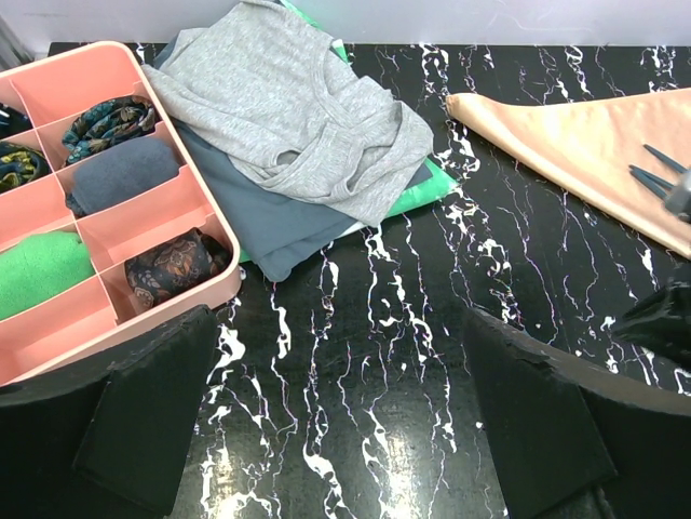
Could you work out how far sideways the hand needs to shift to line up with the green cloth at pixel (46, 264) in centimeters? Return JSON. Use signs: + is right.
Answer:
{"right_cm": -25.0}
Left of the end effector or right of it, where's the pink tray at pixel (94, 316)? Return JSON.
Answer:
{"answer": "left"}
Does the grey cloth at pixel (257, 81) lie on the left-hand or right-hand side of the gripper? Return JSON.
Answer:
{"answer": "left"}
